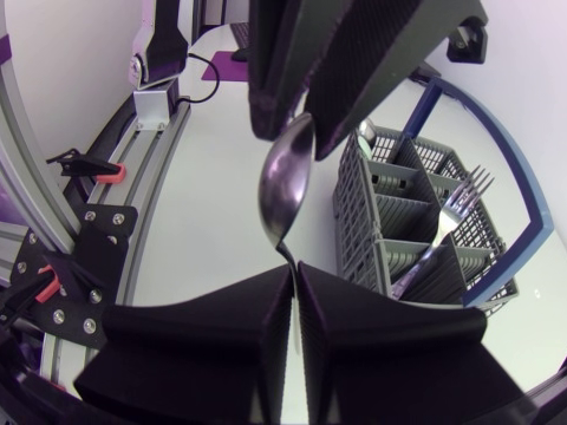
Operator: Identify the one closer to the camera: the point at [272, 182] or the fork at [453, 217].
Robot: The point at [272, 182].
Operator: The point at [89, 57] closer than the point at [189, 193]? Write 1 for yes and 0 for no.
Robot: 0
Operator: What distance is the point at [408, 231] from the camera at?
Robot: 259 millimeters.
